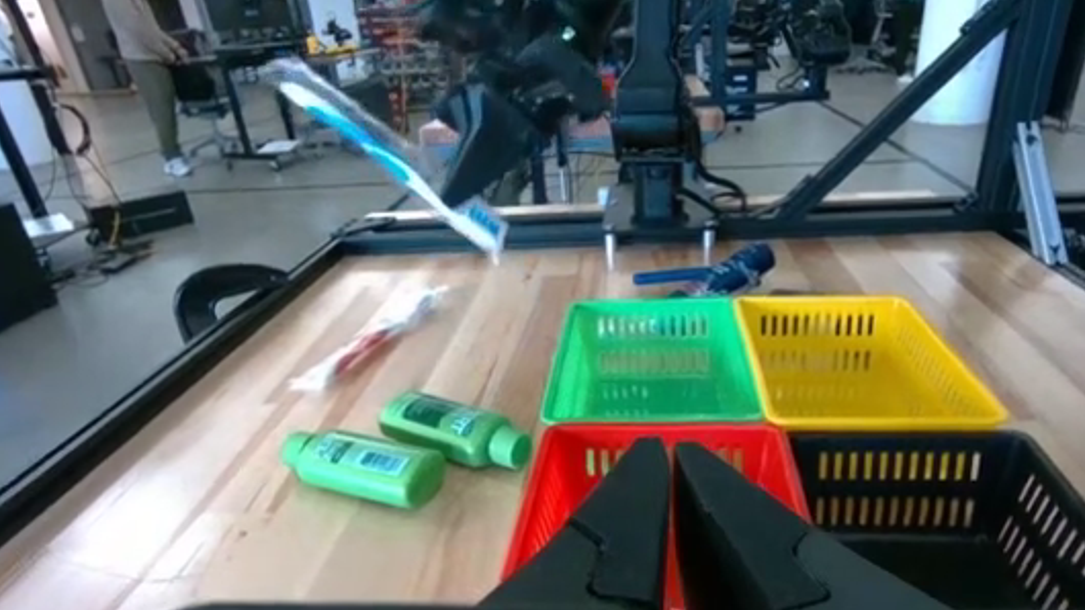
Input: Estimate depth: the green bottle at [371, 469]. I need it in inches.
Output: 14.2 in
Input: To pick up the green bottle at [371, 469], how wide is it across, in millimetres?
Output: 33 mm
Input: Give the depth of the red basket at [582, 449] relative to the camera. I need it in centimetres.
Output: 32.0 cm
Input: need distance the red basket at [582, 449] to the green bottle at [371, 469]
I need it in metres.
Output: 0.124 m
